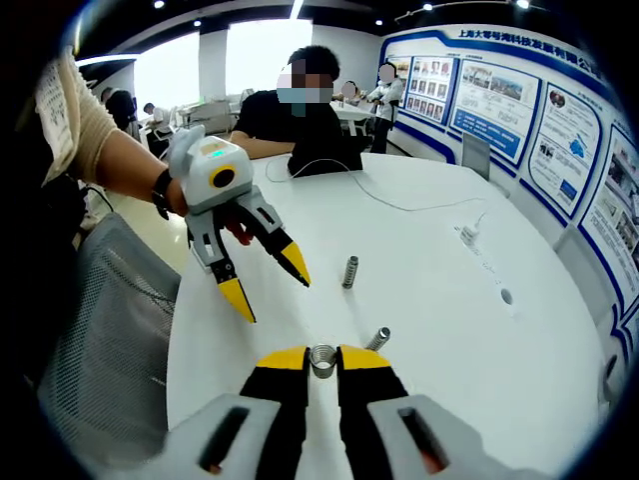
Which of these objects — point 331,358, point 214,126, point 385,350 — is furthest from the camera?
point 214,126

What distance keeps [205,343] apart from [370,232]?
342 millimetres

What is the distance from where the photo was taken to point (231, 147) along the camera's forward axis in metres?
0.166

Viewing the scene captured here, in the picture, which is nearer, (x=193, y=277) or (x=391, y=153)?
(x=193, y=277)

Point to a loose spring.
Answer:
(321, 365)

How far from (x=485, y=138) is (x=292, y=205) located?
239.2 cm

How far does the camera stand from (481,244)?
0.411 metres

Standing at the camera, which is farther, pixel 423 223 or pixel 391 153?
pixel 391 153

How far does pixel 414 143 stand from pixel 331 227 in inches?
127.77

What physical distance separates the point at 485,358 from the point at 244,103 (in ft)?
3.437

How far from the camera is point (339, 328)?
0.258 meters

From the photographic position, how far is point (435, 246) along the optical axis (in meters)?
0.391

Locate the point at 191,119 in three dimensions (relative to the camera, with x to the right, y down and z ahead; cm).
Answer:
(-270.0, -261.2, 308.3)

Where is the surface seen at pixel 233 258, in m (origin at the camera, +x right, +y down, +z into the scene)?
(-0.150, 0.019, 0.329)

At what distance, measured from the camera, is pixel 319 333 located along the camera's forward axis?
0.251 meters

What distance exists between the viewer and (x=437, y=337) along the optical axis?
249 millimetres

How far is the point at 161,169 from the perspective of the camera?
0.706ft

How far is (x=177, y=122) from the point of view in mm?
2925
